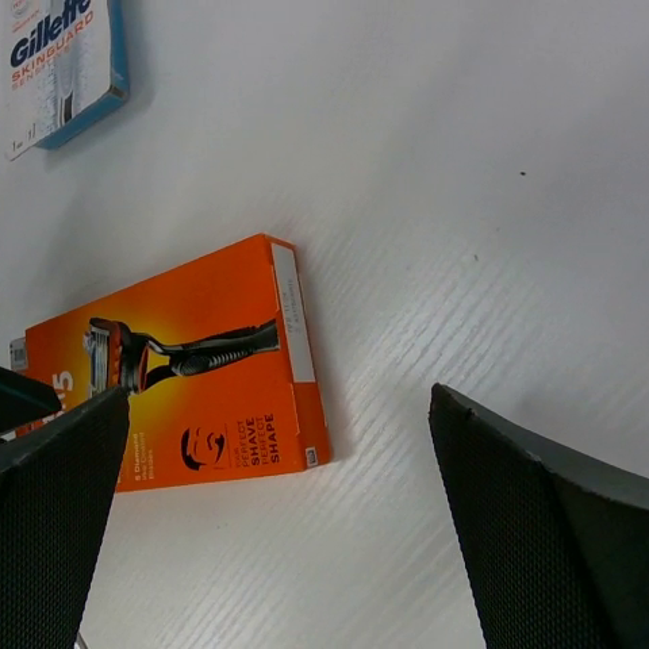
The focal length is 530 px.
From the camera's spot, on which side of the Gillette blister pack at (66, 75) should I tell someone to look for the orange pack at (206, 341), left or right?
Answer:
right
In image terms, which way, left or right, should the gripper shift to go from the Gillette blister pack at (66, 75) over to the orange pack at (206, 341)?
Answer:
right
